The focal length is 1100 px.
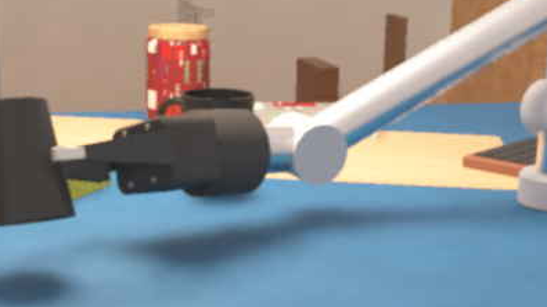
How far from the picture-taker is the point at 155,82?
143.9cm

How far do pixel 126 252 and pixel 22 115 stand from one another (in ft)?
0.53

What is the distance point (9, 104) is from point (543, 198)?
0.52m

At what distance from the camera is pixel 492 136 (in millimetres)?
1431

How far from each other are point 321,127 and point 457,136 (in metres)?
0.48

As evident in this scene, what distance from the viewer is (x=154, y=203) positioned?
3.474ft

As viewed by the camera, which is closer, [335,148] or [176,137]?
[176,137]

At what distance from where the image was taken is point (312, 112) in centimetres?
145.3

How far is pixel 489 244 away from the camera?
3.125 feet

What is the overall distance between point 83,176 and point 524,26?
431 mm

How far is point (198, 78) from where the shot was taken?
1.44 meters

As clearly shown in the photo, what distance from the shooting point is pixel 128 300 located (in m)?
0.79

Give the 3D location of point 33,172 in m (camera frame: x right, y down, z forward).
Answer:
(-0.173, 0.014, 0.797)

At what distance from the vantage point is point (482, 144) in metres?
1.38

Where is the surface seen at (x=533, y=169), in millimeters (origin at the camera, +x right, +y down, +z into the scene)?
(260, 16, 1088)
